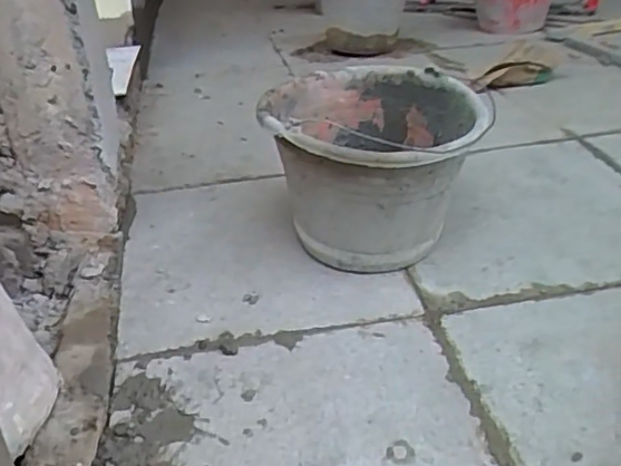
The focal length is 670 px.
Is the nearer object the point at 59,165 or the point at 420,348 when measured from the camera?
the point at 420,348

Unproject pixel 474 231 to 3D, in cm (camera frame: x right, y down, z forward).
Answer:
(22.7, -0.2, 92.2)

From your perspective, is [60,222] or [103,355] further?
[60,222]

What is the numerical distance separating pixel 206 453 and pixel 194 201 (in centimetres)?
50.7

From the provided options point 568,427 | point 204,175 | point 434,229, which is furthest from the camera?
point 204,175

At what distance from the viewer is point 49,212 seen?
35.93 inches

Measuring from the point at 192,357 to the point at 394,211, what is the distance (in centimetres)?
28.2

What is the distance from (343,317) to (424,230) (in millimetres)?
148

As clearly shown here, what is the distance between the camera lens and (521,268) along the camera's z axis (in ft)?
2.74

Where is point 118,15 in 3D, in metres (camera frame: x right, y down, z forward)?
(-0.477, -0.542, 1.659)

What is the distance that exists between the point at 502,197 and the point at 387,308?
1.062 feet

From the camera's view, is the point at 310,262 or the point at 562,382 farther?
the point at 310,262

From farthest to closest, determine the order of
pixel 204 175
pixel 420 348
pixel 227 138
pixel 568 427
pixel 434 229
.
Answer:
pixel 227 138
pixel 204 175
pixel 434 229
pixel 420 348
pixel 568 427

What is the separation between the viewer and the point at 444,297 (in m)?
0.80

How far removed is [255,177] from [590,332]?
22.75 inches

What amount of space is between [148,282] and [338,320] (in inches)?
10.22

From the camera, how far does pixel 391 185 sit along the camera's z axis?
735 mm

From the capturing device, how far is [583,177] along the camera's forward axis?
102.6cm

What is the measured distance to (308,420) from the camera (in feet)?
2.13

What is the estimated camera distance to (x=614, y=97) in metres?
1.27

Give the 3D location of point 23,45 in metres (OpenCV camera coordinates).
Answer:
(-0.361, -0.237, 0.841)

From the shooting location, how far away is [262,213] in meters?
1.00

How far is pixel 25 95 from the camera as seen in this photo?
867 mm
